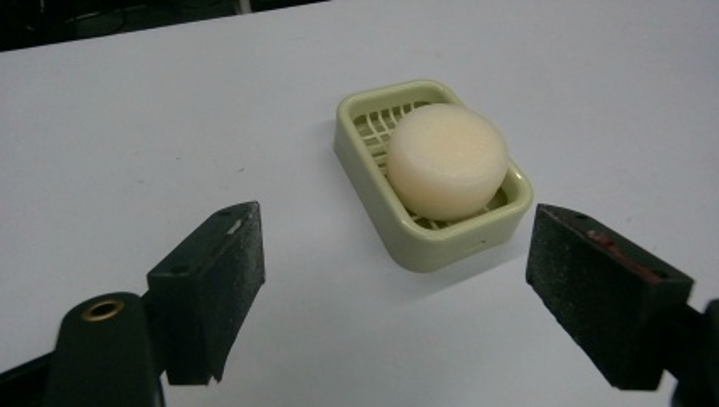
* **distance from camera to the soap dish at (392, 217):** 0.196 m
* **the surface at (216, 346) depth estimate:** 0.070 m
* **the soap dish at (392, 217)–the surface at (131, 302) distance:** 0.145 m
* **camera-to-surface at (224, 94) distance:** 0.282 m
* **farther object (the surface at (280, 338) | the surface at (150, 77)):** the surface at (150, 77)
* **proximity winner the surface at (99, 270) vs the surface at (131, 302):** the surface at (131, 302)
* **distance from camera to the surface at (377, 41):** 0.338 m
